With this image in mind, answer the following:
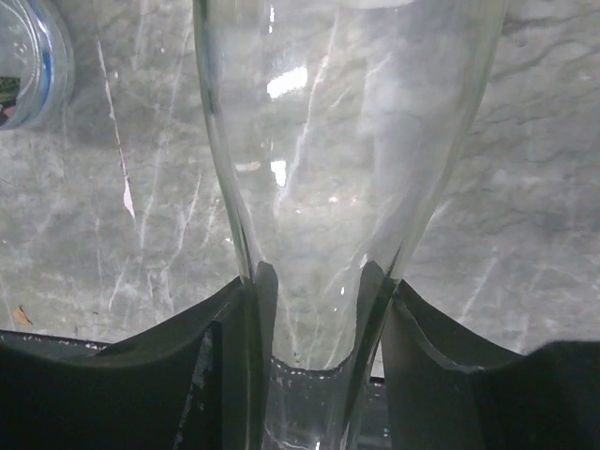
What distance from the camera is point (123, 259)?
0.299m

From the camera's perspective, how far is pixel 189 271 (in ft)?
0.929

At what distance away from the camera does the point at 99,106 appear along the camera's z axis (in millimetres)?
266

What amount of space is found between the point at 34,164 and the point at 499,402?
334 millimetres

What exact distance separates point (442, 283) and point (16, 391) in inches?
8.47

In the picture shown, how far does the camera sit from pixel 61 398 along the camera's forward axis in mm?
48

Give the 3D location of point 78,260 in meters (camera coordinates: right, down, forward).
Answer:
(-0.162, 0.026, 0.313)

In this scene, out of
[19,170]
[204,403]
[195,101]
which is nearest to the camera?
[204,403]

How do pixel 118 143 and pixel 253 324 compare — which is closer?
pixel 253 324

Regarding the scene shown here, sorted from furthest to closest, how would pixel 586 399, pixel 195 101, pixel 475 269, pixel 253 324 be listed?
pixel 195 101 > pixel 475 269 > pixel 253 324 > pixel 586 399

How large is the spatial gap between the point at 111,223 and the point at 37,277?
0.094 meters

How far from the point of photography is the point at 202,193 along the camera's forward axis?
0.854 ft

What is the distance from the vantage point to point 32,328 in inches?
13.99

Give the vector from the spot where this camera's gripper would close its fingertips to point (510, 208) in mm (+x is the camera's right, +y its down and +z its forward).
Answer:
(101, -27, 53)

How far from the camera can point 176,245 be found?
0.280 metres

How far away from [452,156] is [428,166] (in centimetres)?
1.3

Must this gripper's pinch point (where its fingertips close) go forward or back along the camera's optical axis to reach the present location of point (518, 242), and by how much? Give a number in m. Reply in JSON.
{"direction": "forward", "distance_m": 0.056}

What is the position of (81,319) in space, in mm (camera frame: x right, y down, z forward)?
(-170, 73, 333)

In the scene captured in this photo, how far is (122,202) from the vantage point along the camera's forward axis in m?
0.284

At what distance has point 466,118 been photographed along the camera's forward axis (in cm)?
19.6

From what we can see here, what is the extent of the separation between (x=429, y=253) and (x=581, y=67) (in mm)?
116

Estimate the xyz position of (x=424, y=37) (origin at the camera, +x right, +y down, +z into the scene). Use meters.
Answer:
(0.059, -0.089, 0.188)

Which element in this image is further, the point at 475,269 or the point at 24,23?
the point at 24,23

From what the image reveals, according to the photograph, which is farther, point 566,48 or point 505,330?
point 505,330

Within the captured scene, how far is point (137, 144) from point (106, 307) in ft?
0.435

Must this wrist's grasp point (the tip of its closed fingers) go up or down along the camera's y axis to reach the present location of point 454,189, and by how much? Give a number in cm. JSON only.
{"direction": "up", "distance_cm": 3.7}

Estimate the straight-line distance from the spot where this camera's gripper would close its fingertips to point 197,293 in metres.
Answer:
0.161
